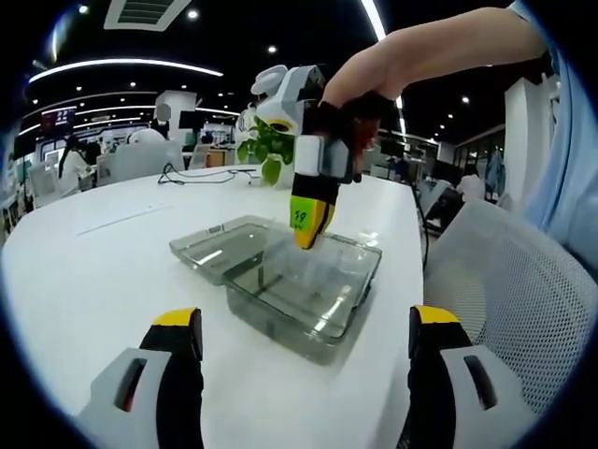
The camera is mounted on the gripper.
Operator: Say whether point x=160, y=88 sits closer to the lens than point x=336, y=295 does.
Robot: No
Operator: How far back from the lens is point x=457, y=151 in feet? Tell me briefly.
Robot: Point x=457, y=151 is at a depth of 13.2 feet.
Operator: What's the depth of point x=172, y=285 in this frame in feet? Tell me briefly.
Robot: The camera is separated from point x=172, y=285 by 0.6 feet.
